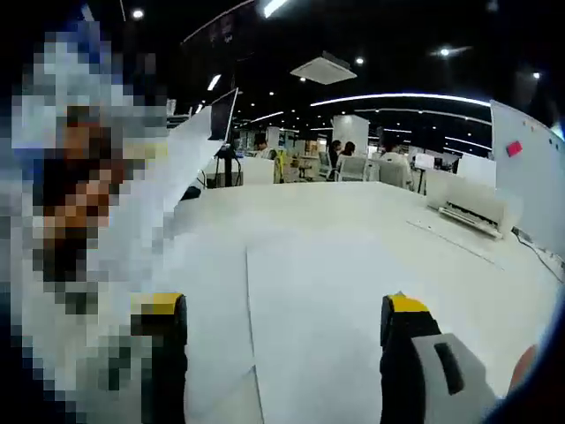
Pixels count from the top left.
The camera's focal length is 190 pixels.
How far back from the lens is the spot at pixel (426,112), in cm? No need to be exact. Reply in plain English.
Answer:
The spot at pixel (426,112) has a depth from the camera of 349 centimetres.
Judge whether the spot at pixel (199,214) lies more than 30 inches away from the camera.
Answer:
no
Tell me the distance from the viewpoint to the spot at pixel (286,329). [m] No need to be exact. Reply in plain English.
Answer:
The spot at pixel (286,329) has a depth from the camera of 0.13 metres.
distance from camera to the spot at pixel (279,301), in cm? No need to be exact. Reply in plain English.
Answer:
The spot at pixel (279,301) sits 16 centimetres from the camera.
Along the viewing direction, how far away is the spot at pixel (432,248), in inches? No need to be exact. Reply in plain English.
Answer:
In camera coordinates, the spot at pixel (432,248) has a depth of 10 inches.
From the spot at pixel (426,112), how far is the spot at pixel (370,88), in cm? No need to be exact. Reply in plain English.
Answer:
The Euclidean distance from the spot at pixel (426,112) to the spot at pixel (370,88) measures 202 centimetres.
